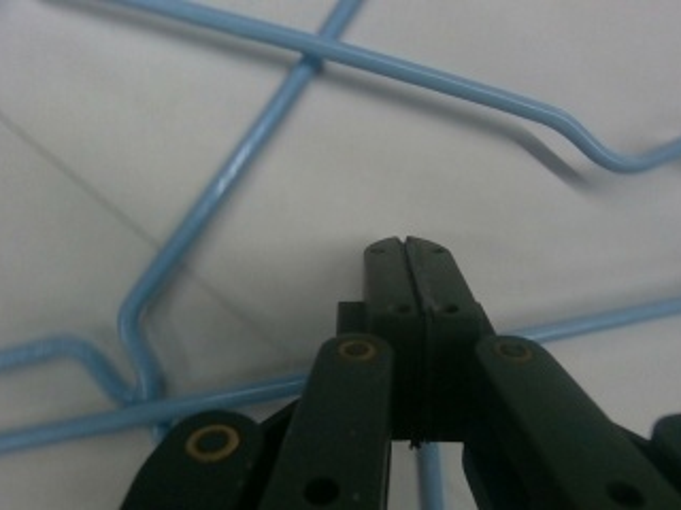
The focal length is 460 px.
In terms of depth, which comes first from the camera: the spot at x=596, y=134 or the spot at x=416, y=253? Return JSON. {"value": "spot at x=416, y=253"}
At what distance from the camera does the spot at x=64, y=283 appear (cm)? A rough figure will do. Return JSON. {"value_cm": 11}
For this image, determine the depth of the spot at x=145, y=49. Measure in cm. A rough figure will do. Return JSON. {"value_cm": 11}
